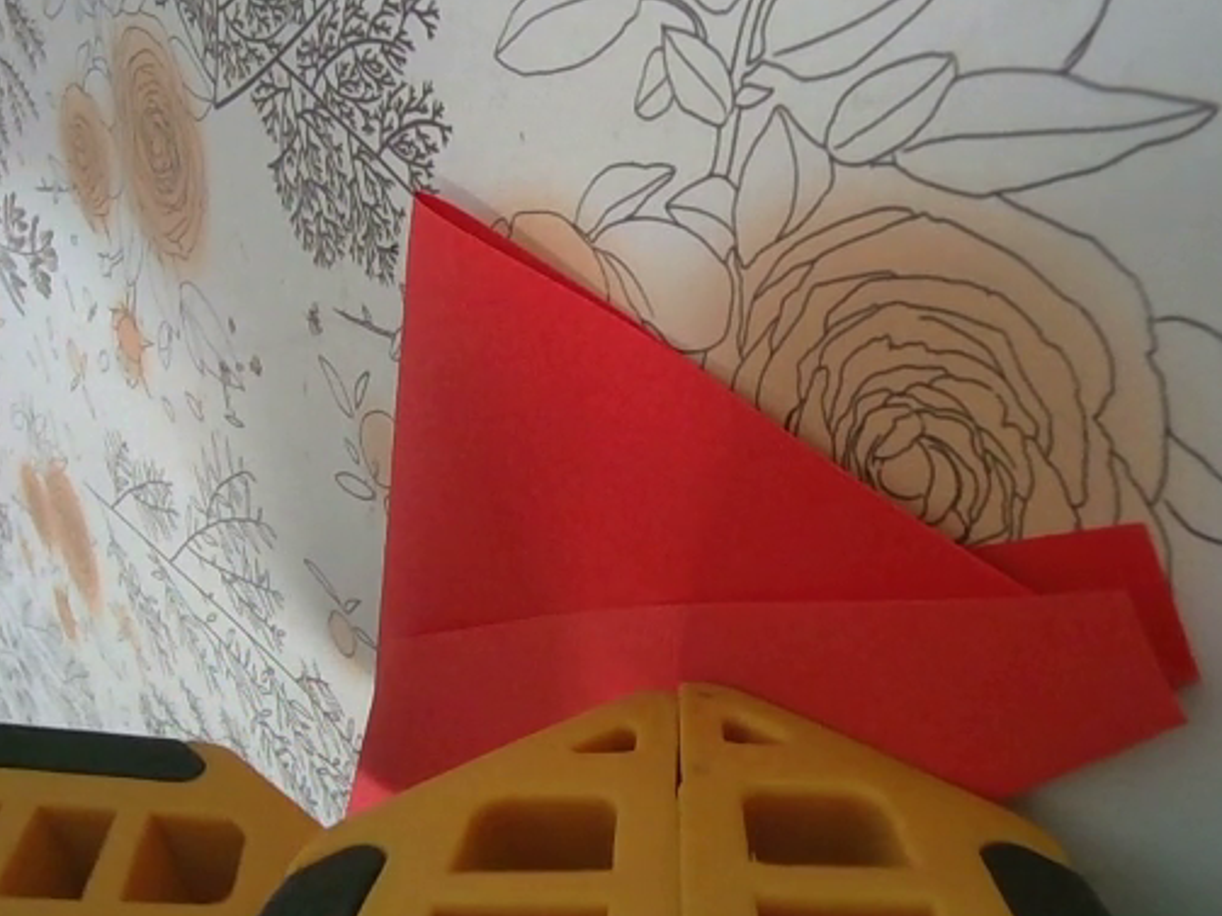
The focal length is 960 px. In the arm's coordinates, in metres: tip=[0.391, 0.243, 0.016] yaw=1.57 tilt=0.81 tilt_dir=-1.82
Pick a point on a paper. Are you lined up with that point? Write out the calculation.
Paper: pixel (611, 533)
Spot straight below the gripper: (695, 726)
Error right in the picture ~ -0.010 m
Error up in the picture ~ 0.019 m
Picture right, in the arm's axes = (cos(yaw), sin(yaw)) = (cos(1.57), sin(1.57)) = (0.001, 1.000)
Picture up, in the arm's axes = (-sin(yaw), cos(yaw)) = (-1.000, 0.001)
Move = error right * picture right + error up * picture up = -0.010 * (0.001, 1.000) + 0.019 * (-1.000, 0.001) = (-0.019, -0.010) m
Target = tip + move = (0.391, 0.243) + (-0.019, -0.010) = (0.372, 0.233) m
Length of the move = sqrt((-0.019)**2 + (-0.010)**2) = 0.021 m
Lined up (within 0.02 m)? 0.021 >= 0.02, so no
